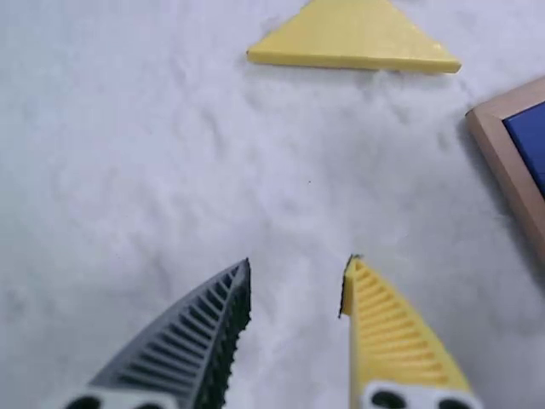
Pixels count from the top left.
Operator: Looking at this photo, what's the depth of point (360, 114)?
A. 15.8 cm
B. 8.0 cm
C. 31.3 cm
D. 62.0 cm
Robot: A.
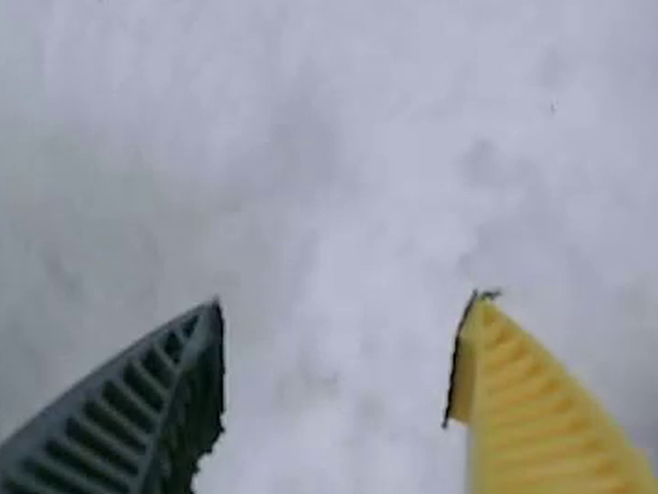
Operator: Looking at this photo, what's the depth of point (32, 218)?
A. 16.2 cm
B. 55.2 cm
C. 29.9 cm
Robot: A.
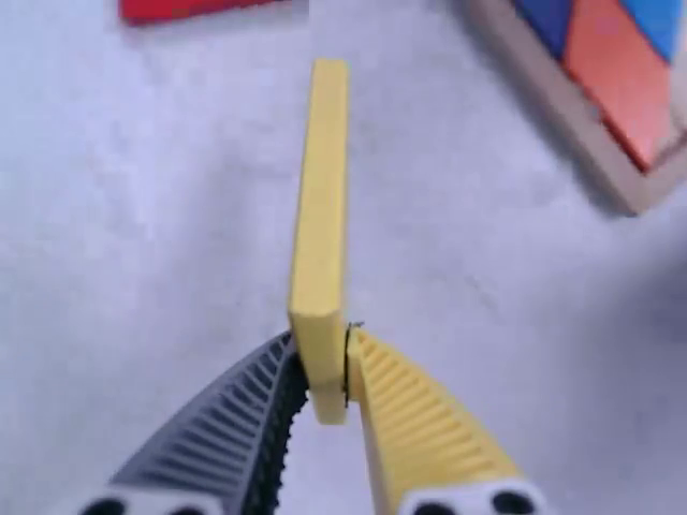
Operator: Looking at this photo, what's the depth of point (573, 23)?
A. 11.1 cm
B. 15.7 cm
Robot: B.
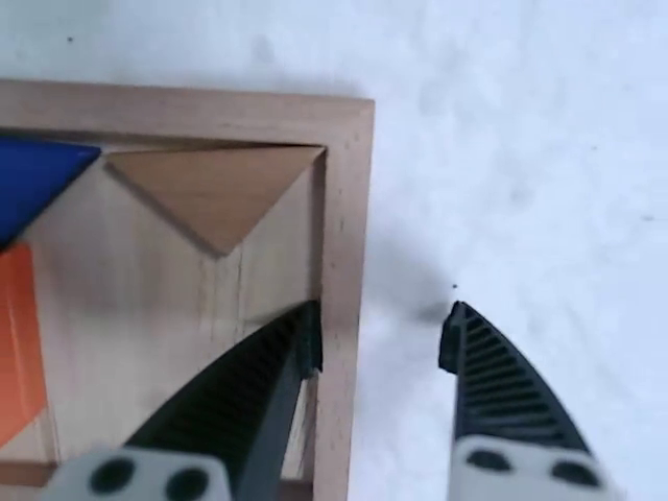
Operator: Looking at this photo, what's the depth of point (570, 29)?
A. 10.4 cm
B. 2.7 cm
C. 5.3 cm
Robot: A.
